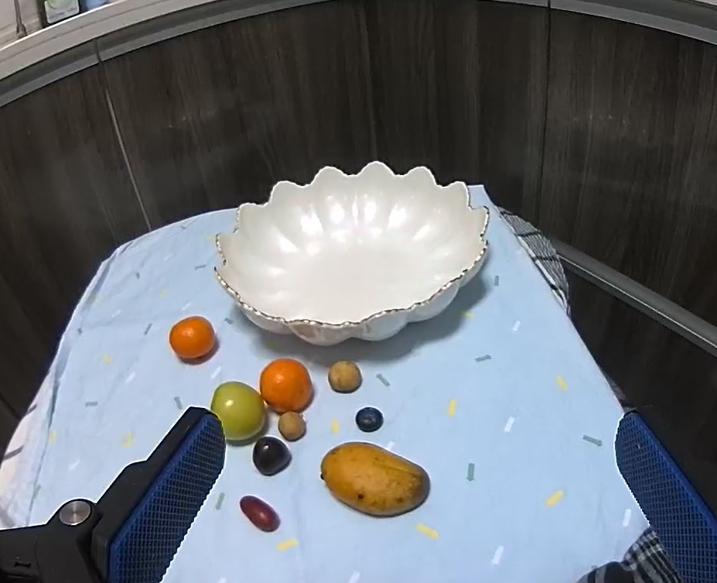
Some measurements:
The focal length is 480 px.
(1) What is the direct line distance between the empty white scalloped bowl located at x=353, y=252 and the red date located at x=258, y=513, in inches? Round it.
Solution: 13 inches
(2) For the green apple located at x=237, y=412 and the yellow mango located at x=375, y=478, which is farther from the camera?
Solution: the green apple
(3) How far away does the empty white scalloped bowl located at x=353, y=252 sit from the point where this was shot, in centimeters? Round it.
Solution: 56 centimeters
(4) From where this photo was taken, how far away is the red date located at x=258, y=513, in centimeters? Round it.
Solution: 31 centimeters
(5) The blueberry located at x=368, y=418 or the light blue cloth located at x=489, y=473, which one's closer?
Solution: the light blue cloth
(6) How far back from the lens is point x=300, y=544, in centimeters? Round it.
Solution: 30 centimeters
